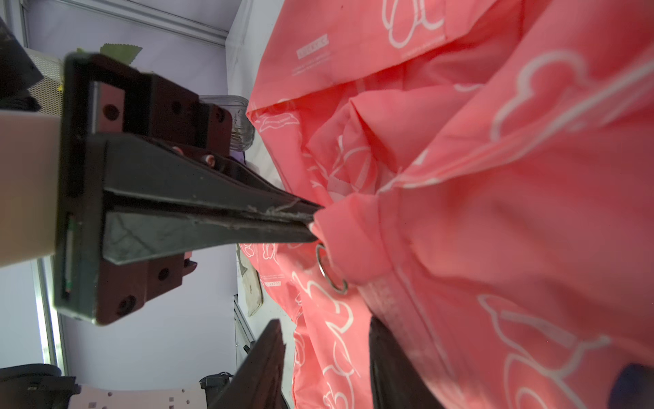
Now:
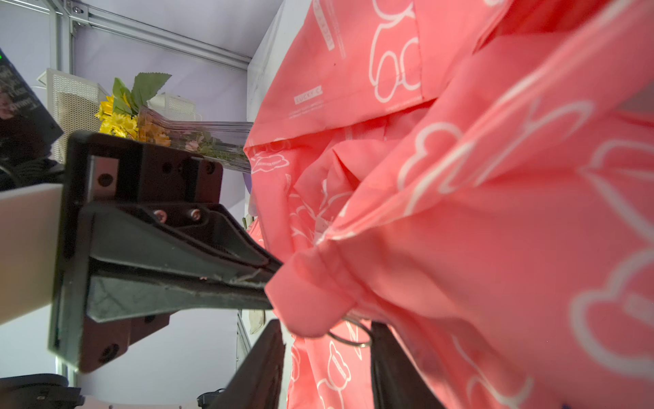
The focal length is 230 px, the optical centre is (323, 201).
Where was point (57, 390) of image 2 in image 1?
[49, 380]
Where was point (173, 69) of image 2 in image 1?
[143, 44]
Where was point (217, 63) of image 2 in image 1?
[192, 38]
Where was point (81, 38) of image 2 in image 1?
[34, 11]
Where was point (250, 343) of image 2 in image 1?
[249, 325]
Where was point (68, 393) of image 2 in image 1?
[62, 382]
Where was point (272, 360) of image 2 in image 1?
on the gripper
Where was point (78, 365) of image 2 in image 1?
moved
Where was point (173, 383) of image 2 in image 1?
[172, 374]
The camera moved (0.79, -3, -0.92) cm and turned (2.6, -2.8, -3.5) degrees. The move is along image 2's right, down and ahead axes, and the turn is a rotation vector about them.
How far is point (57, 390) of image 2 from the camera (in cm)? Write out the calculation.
Match in image 1: (49, 380)
Lens distortion: small, but non-square pixels can throw off triangulation
Depth ~ 28.3 cm
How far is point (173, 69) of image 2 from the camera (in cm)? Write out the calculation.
Match in image 1: (143, 44)
Lens distortion: small, but non-square pixels can throw off triangulation
Depth ~ 60.0 cm
